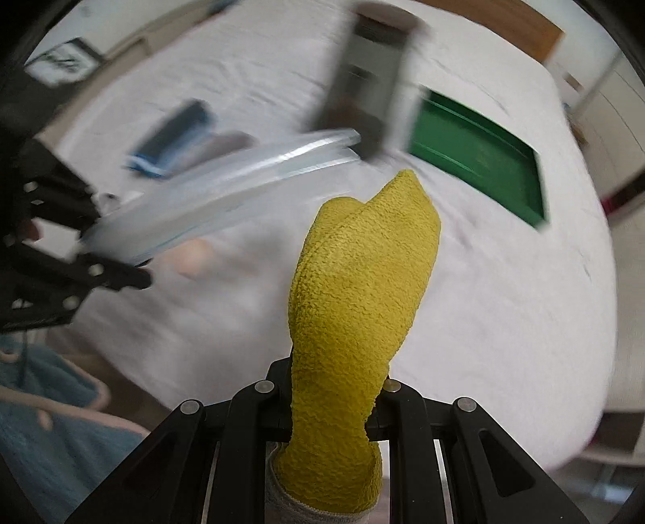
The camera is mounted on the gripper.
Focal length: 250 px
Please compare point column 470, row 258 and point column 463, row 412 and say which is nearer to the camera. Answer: Point column 463, row 412.
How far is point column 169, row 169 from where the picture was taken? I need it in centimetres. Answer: About 29 centimeters.
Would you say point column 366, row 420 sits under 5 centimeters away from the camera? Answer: No.
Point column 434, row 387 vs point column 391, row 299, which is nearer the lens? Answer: Point column 391, row 299.
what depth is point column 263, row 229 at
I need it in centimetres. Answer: About 26 centimeters.
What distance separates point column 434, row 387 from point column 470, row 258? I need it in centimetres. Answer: About 15 centimeters.
